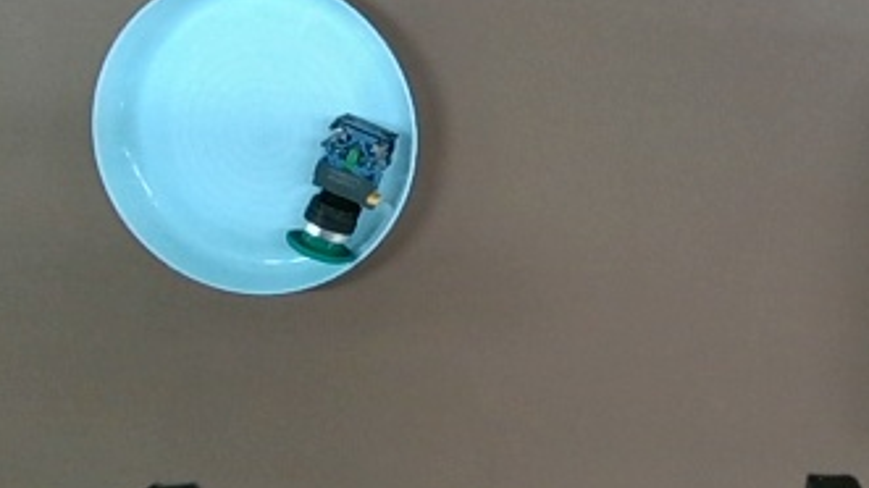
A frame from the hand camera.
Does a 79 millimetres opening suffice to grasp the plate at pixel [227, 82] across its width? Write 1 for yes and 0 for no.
0
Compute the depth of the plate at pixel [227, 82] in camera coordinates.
About 0.583 metres
